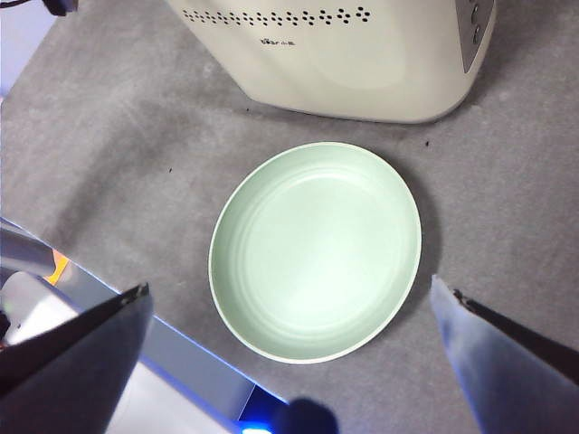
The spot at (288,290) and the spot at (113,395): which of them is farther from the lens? The spot at (288,290)
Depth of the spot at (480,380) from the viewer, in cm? ~10.7 cm
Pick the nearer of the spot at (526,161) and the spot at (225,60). The spot at (526,161)
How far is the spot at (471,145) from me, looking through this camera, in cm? ~35.3 cm
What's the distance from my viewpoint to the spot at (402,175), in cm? ~37.1 cm
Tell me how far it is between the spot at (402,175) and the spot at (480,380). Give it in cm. ~27.9 cm
